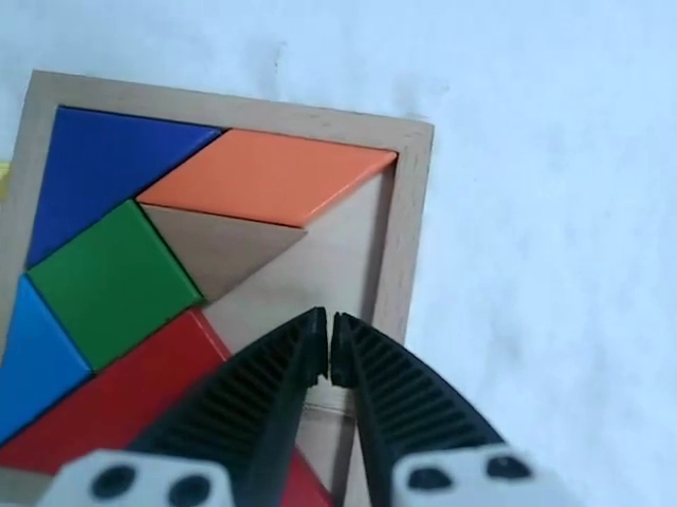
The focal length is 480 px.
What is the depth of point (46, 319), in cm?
13.9
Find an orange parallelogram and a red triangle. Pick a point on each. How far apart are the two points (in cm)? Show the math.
Orange parallelogram: pixel (269, 180), depth ≈ 14.7 cm
Red triangle: pixel (136, 400), depth ≈ 13.4 cm
Gap across the image ≈ 7.3 cm
Depth gap = 14.7 − 13.4 = 1.3 cm
Total distance = √(gap across the image² + depth gap²) = √(7.3² + 1.3²) = 7.4 cm
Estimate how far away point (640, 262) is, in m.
0.15
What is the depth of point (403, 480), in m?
0.07
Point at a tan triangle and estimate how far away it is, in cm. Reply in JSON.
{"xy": [217, 248], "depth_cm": 14.5}
